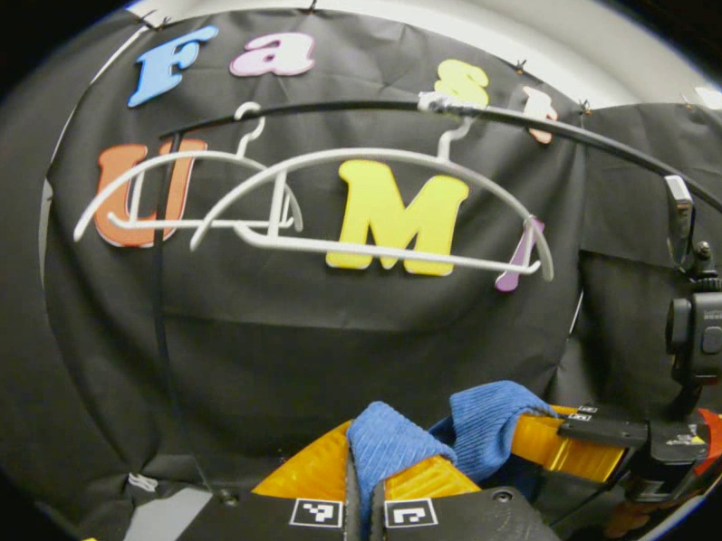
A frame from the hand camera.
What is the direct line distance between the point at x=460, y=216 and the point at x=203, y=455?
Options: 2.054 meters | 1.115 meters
1.115 meters
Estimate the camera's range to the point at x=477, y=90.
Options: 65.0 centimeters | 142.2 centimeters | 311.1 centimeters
65.0 centimeters
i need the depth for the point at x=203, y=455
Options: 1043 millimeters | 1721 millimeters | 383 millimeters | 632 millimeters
632 millimeters
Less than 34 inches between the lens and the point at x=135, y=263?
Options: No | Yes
Yes
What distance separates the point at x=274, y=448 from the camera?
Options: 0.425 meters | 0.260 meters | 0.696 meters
0.696 meters
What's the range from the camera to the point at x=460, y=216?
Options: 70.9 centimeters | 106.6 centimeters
70.9 centimeters
